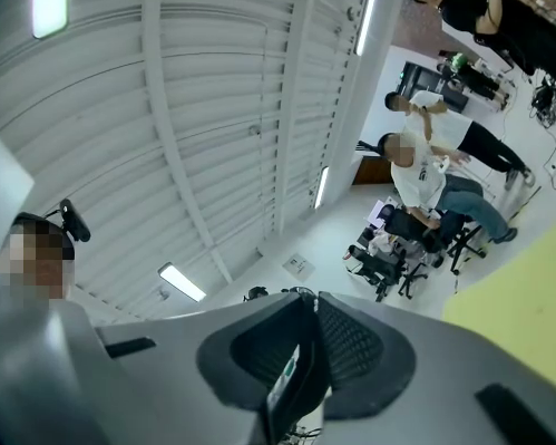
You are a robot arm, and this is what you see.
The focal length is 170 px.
Tell me how far into the scene the spot at pixel [175, 92] sits, measured from the camera.

The spot at pixel [175, 92] sits about 114 centimetres away.

Could you work out the distance between the spot at pixel [363, 74] and the spot at pixel [299, 127]?

Roughly 189 centimetres in a straight line.

At what distance from the camera does the spot at pixel [306, 191] appear?

Looks like 404 centimetres.

